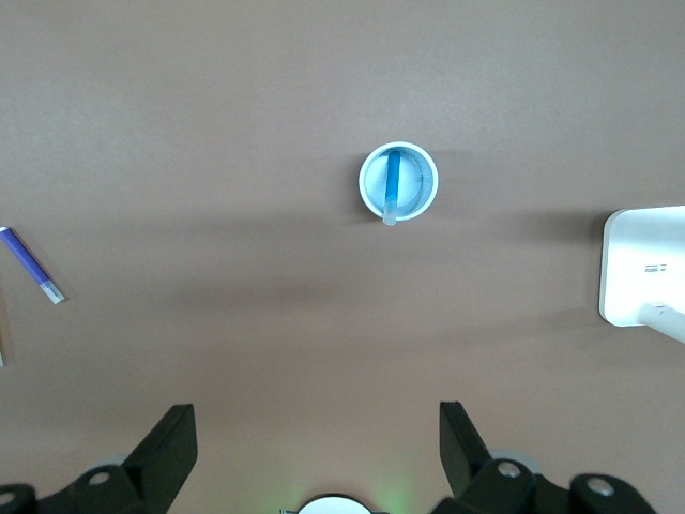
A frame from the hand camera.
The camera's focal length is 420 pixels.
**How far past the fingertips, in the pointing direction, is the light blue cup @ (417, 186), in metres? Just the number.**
0.417

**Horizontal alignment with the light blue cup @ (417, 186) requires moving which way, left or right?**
right

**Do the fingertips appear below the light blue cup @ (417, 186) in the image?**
yes

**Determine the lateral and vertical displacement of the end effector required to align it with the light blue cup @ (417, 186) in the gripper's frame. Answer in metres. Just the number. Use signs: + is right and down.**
0.114, -0.110

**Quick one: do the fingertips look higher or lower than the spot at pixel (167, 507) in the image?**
higher

